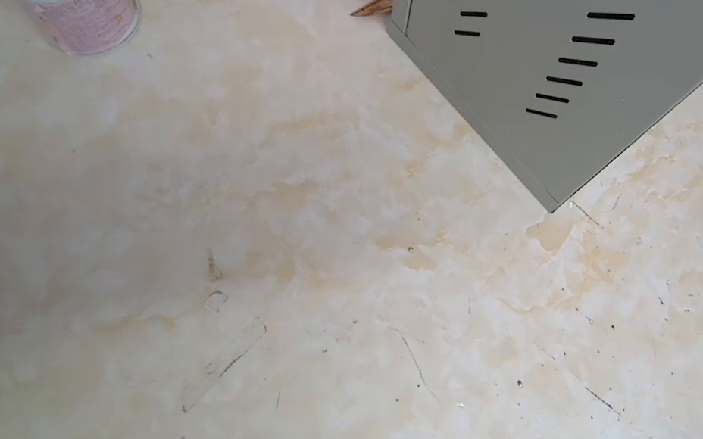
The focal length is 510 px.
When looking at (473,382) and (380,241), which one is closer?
(473,382)

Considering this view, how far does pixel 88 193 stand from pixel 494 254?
30.4 cm

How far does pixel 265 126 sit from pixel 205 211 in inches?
3.06

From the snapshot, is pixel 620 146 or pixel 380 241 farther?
pixel 380 241

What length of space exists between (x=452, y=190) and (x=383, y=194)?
0.057 m

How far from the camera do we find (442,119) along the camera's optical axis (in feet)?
1.402

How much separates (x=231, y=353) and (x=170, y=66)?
8.63 inches

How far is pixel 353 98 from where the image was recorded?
0.431 metres

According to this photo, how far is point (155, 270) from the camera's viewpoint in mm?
393

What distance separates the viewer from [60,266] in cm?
39.4

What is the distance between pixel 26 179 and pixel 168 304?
13.4 centimetres

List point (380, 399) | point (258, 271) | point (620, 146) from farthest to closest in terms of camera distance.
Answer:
point (258, 271) > point (380, 399) > point (620, 146)

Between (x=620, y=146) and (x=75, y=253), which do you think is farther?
(x=75, y=253)

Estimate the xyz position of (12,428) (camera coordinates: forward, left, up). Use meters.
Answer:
(0.367, 0.204, -0.119)

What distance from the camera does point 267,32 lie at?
447 millimetres

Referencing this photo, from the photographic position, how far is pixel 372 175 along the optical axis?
41.3cm

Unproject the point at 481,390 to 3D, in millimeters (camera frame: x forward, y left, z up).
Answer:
(369, -98, -117)

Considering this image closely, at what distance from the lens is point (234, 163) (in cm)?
41.5

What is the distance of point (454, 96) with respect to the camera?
0.417 metres

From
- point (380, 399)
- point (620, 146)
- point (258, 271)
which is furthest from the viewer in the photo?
point (258, 271)

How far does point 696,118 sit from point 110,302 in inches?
20.08

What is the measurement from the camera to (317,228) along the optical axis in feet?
1.316

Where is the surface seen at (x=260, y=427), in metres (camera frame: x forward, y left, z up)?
(0.365, 0.056, -0.129)
